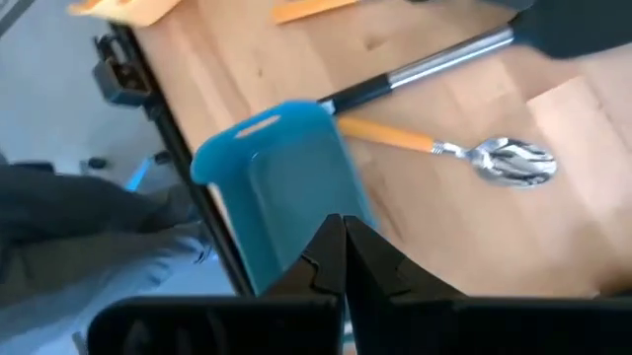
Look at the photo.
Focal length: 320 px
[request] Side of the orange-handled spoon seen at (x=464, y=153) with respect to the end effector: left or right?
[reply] Right.
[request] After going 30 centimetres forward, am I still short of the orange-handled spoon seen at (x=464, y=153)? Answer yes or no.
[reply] No.
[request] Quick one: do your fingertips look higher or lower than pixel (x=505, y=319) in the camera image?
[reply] Higher.
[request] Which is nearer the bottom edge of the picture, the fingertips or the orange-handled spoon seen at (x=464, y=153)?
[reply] The fingertips.
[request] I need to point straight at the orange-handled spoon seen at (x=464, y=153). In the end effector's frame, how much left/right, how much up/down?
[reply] Right 12.8 centimetres, down 2.9 centimetres.
